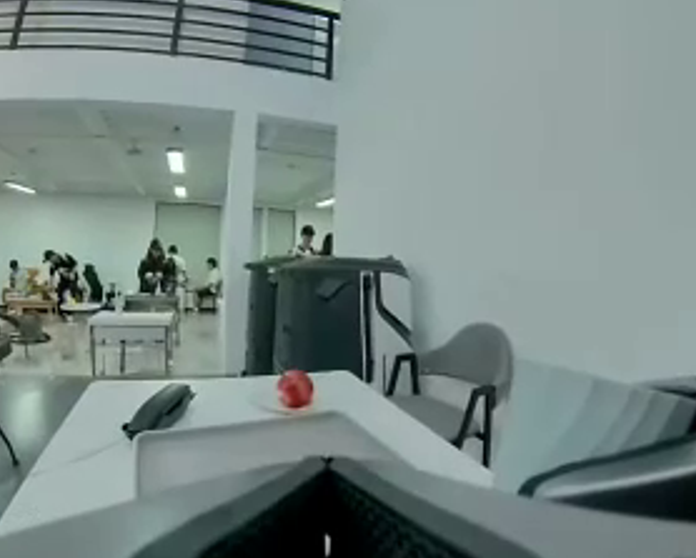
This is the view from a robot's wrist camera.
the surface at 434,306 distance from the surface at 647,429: 2.01 meters
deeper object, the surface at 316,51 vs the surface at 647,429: the surface at 316,51
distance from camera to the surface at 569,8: 1.24 meters
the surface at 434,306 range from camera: 2.07 meters
